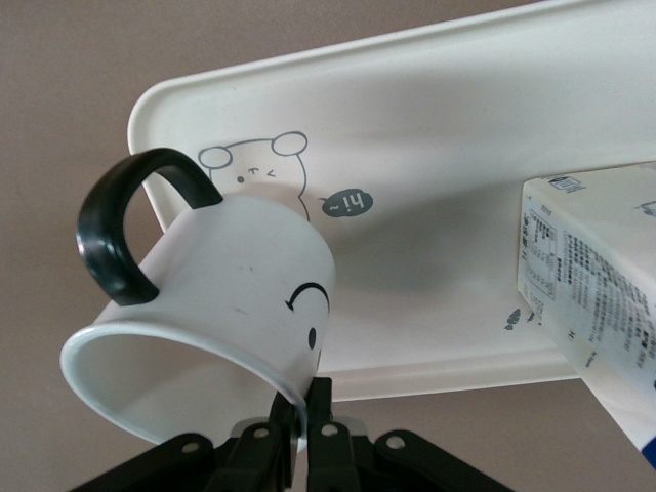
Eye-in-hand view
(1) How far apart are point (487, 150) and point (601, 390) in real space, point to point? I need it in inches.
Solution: Close to 4.7 in.
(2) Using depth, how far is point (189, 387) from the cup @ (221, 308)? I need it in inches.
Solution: Straight line: 3.2 in.
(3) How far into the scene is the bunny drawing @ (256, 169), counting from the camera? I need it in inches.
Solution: Estimated at 8.4 in.
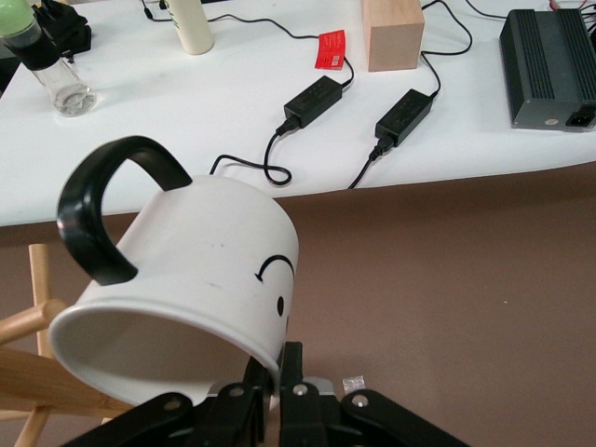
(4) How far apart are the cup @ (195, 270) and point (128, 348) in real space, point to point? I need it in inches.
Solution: Close to 3.0 in.
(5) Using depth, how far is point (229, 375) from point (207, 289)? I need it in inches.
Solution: Straight line: 3.2 in.
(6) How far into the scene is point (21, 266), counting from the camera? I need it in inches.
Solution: Estimated at 21.3 in.
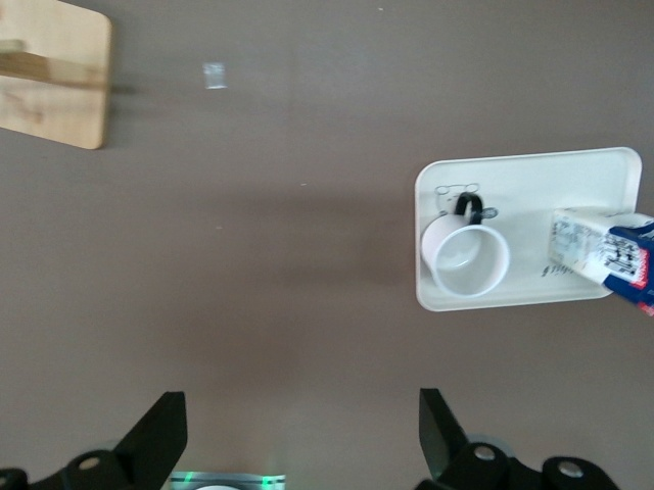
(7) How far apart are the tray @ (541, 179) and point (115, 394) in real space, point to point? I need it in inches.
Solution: Close to 28.0 in.
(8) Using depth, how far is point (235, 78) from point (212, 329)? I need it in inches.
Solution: Straight line: 13.9 in.
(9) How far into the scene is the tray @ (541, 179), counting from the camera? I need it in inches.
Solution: Estimated at 21.1 in.
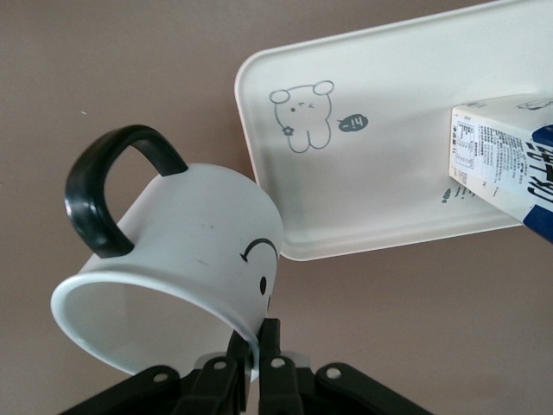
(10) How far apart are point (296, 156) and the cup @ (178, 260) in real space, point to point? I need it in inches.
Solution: Close to 8.9 in.
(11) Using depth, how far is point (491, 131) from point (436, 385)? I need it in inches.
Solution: Straight line: 15.2 in.
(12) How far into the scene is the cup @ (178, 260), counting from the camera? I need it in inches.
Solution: Estimated at 5.0 in.
